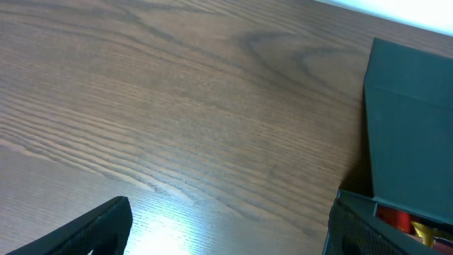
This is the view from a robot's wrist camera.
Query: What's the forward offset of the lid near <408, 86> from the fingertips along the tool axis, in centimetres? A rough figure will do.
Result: ~27 centimetres.
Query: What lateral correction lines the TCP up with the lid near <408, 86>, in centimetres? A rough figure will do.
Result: Right by 28 centimetres.
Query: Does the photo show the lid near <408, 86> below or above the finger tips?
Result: Above.
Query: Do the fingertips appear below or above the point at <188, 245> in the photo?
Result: Above.
